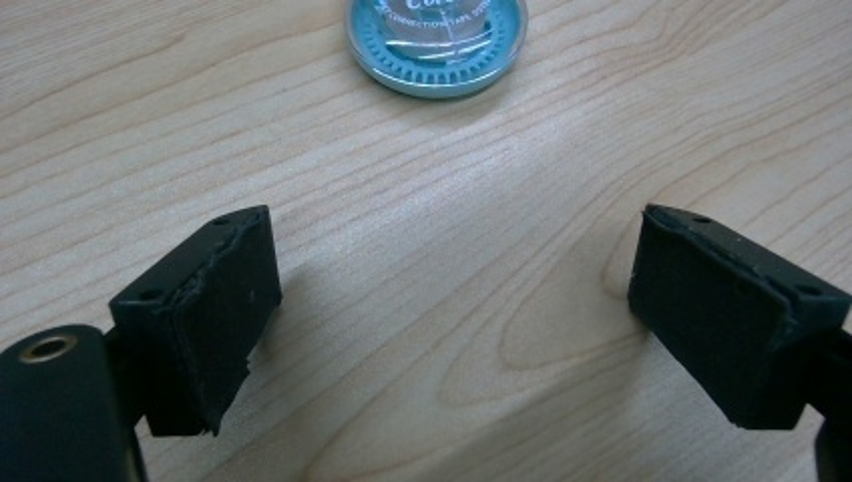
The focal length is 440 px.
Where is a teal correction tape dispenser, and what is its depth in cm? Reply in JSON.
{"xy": [437, 47], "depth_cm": 11.9}
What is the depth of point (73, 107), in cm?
12.3
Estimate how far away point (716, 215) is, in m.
0.112
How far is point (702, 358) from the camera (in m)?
0.074
